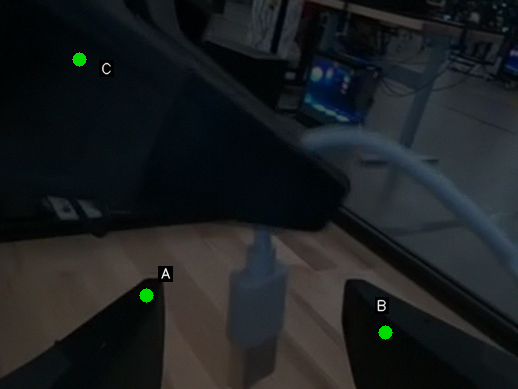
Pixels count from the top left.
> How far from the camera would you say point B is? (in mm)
approximately 87 millimetres
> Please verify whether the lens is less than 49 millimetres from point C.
no
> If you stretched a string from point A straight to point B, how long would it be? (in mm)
approximately 42 millimetres
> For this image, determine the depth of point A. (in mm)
approximately 92 millimetres
